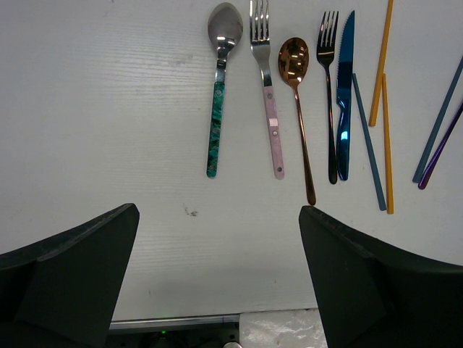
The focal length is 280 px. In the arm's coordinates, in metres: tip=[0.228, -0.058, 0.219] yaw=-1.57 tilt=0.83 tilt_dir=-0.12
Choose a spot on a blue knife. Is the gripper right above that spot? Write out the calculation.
Blue knife: at (345, 101)
Spot straight below the gripper: (202, 182)
Error right in the image ~ 0.184 m
Error up in the image ~ 0.106 m
Image right, in the arm's axes = (cos(yaw), sin(yaw)) = (cos(-1.57), sin(-1.57)) = (0.001, -1.000)
Image up, in the arm's axes = (-sin(yaw), cos(yaw)) = (1.000, 0.001)
Move = error right * image right + error up * image up = 0.184 * (0.001, -1.000) + 0.106 * (1.000, 0.001) = (0.106, -0.184) m
Target = tip + move = (0.228, -0.058) + (0.106, -0.184) = (0.334, -0.242) m
Length of the move = sqrt(0.106**2 + (-0.184)**2) = 0.212 m
Lined up (within 0.02 m)? 0.212 >= 0.02, so no
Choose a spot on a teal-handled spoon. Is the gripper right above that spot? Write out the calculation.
Teal-handled spoon: at (216, 93)
Spot straight below the gripper: (202, 182)
Error right in the image ~ 0.017 m
Error up in the image ~ 0.107 m
Image right, in the arm's axes = (cos(yaw), sin(yaw)) = (cos(-1.57), sin(-1.57)) = (0.001, -1.000)
Image up, in the arm's axes = (-sin(yaw), cos(yaw)) = (1.000, 0.001)
Move = error right * image right + error up * image up = 0.017 * (0.001, -1.000) + 0.107 * (1.000, 0.001) = (0.107, -0.017) m
Target = tip + move = (0.228, -0.058) + (0.107, -0.017) = (0.335, -0.075) m
Length of the move = sqrt(0.107**2 + (-0.017)**2) = 0.108 m
Lined up (within 0.02 m)? 0.108 >= 0.02, so no
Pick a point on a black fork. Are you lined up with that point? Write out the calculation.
Black fork: at (330, 93)
Spot straight below the gripper: (202, 182)
Error right in the image ~ 0.163 m
Error up in the image ~ 0.114 m
Image right, in the arm's axes = (cos(yaw), sin(yaw)) = (cos(-1.57), sin(-1.57)) = (0.001, -1.000)
Image up, in the arm's axes = (-sin(yaw), cos(yaw)) = (1.000, 0.001)
Move = error right * image right + error up * image up = 0.163 * (0.001, -1.000) + 0.114 * (1.000, 0.001) = (0.114, -0.163) m
Target = tip + move = (0.228, -0.058) + (0.114, -0.163) = (0.342, -0.221) m
Length of the move = sqrt(0.114**2 + (-0.163)**2) = 0.199 m
Lined up (within 0.02 m)? 0.199 >= 0.02, so no
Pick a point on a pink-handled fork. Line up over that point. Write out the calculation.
Pink-handled fork: at (268, 93)
Spot straight below the gripper: (202, 182)
Error right in the image ~ 0.082 m
Error up in the image ~ 0.110 m
Image right, in the arm's axes = (cos(yaw), sin(yaw)) = (cos(-1.57), sin(-1.57)) = (0.001, -1.000)
Image up, in the arm's axes = (-sin(yaw), cos(yaw)) = (1.000, 0.001)
Move = error right * image right + error up * image up = 0.082 * (0.001, -1.000) + 0.110 * (1.000, 0.001) = (0.110, -0.082) m
Target = tip + move = (0.228, -0.058) + (0.110, -0.082) = (0.338, -0.140) m
Length of the move = sqrt(0.110**2 + (-0.082)**2) = 0.137 m
Lined up before the move (within 0.02 m)? 0.137 >= 0.02, so no
